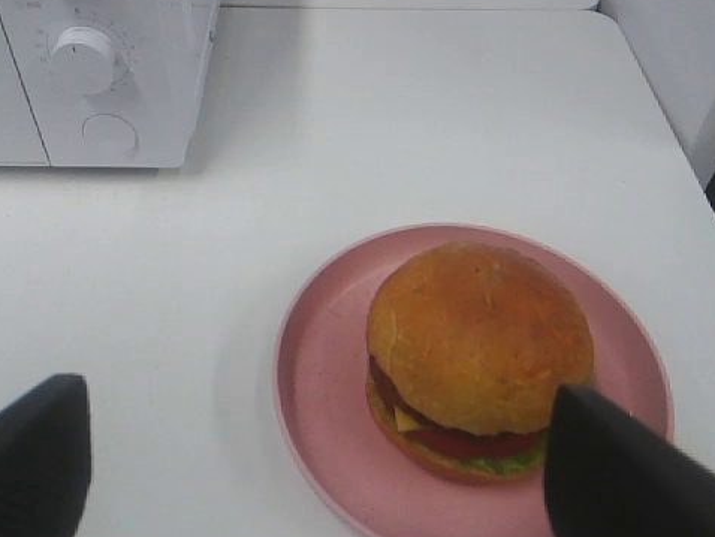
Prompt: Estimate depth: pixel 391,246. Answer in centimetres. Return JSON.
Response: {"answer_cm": 46.6}

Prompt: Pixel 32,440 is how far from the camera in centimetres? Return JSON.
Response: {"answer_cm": 9.3}

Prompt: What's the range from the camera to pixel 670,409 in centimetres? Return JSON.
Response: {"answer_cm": 38.9}

